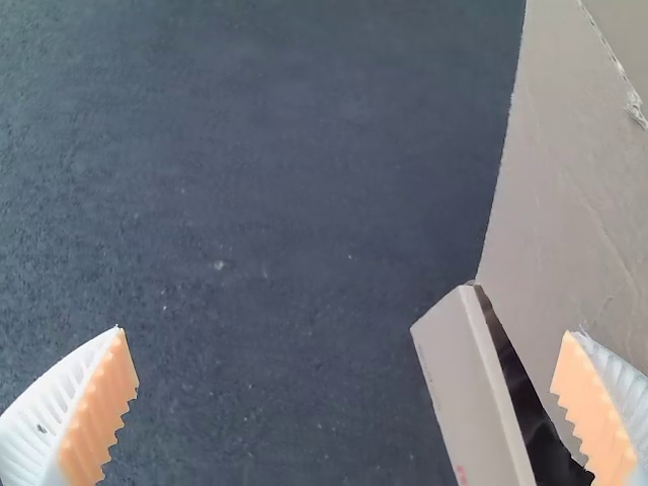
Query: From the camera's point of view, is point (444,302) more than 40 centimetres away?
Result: No.
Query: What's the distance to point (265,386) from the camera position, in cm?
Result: Somewhere near 26.2 centimetres.
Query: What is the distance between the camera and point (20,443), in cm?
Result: Somewhere near 8.0 centimetres.
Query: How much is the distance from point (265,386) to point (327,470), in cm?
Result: Around 5.1 centimetres, point to point.
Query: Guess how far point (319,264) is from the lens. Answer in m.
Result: Roughly 0.285 metres from the viewpoint.
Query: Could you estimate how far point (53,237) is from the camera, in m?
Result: Estimated at 0.272 metres.
